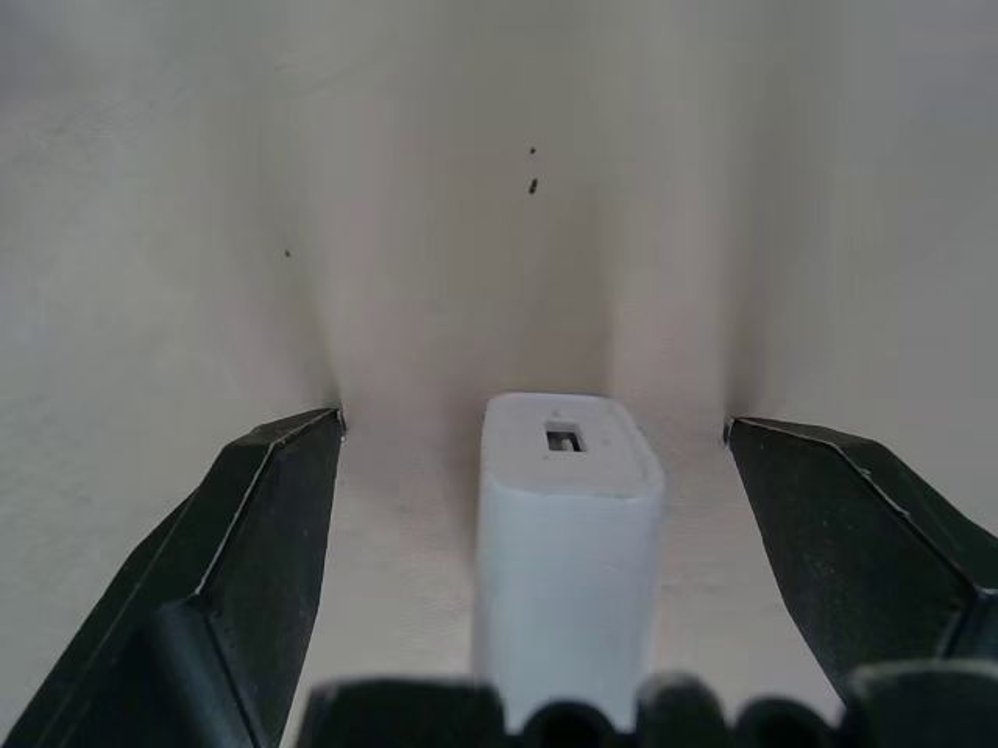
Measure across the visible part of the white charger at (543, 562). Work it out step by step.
Actual size ≈ 2.3 cm
Edge pixels: (478, 560), (657, 568)
Size in pixels = √((657 - 478)² + (568 - 560)²) = 179 px
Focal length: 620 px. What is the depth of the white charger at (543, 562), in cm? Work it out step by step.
Distance = focal length · actual size / size in pixels = 620 · 2.3 / 179 = 8.0 cm
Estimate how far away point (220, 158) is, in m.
0.097
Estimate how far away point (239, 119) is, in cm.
9.6
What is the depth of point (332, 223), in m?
0.099
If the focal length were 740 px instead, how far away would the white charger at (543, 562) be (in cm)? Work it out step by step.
Distance = focal length · actual size / size in pixels = 740 · 2.3 / 179 = 9.5 cm
